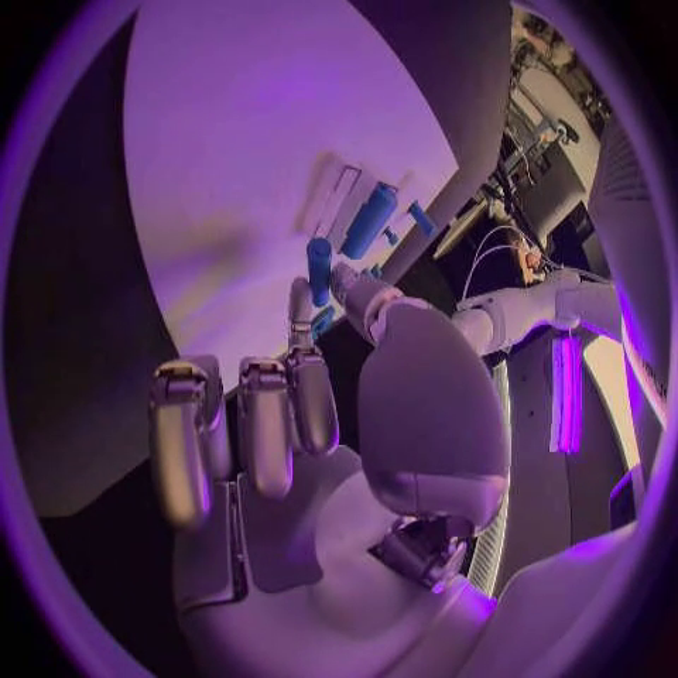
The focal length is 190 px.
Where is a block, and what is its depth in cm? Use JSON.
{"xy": [372, 218], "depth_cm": 14.3}
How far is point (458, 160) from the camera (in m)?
0.214
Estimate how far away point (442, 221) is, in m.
0.455
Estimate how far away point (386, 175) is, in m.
0.154
